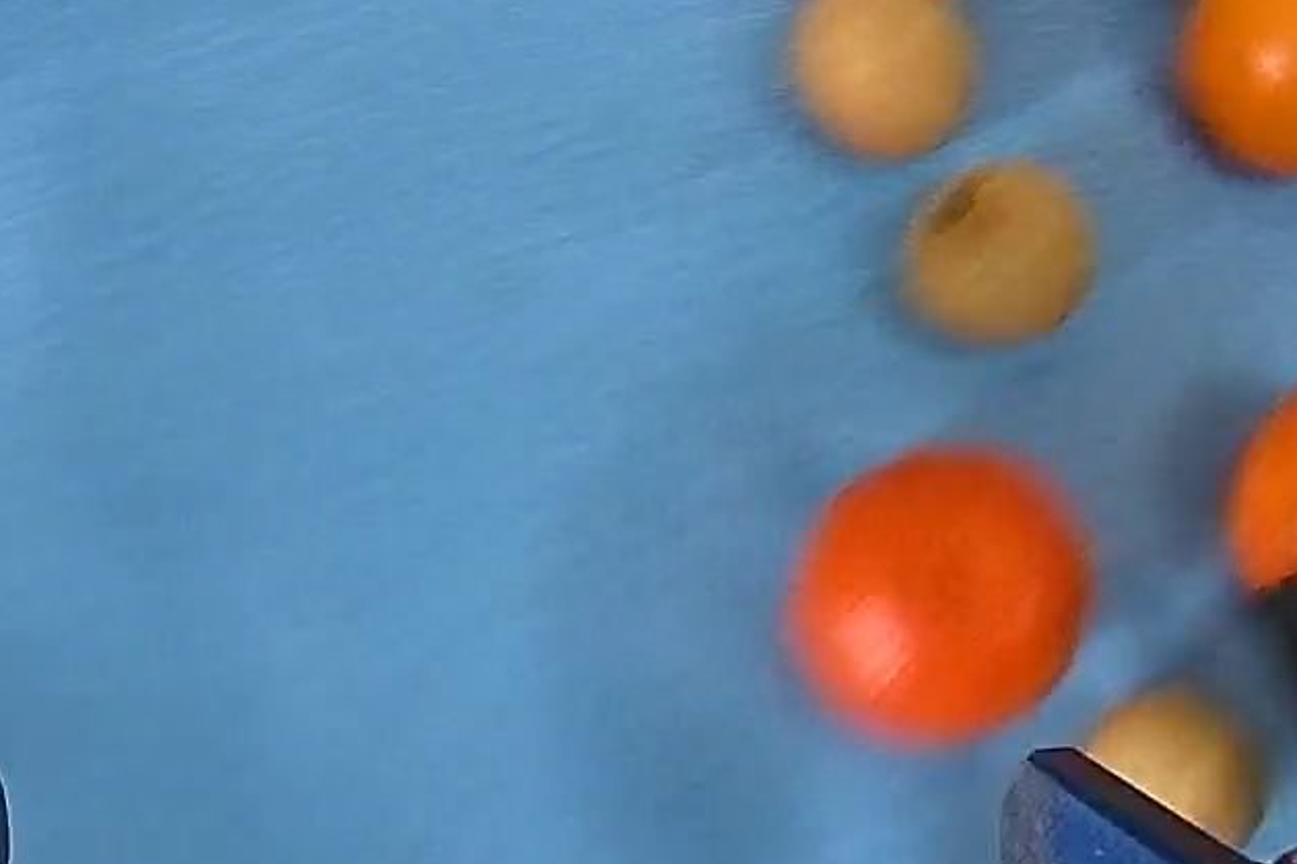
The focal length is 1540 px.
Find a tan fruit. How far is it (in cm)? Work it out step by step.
Pixel: (883, 58)
Edges: (792, 64), (976, 64)
Size in pixels = 976 - 792 = 184 px
Actual size ≈ 2.6 cm
Distance = focal length * actual size / size in pixels = 1540 * 2.6 / 184 = 21.8 cm
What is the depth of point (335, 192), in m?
0.214
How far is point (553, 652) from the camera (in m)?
0.193
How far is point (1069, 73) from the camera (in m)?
0.224
